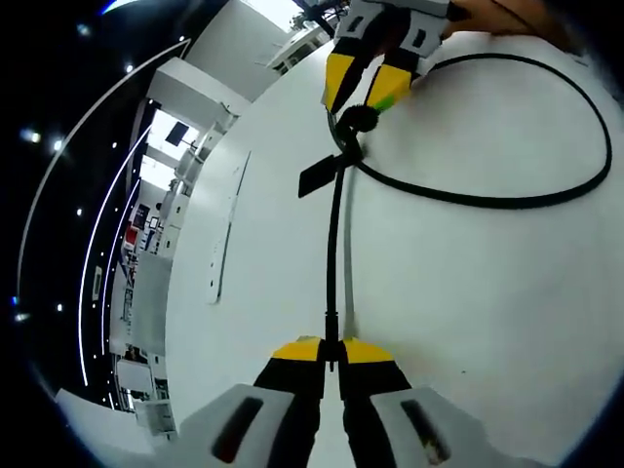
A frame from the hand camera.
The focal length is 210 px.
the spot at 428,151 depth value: 122mm.
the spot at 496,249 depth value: 80mm.
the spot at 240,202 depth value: 301mm.
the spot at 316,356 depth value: 75mm.
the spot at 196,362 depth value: 267mm.
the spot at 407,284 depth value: 108mm.
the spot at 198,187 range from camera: 708mm.
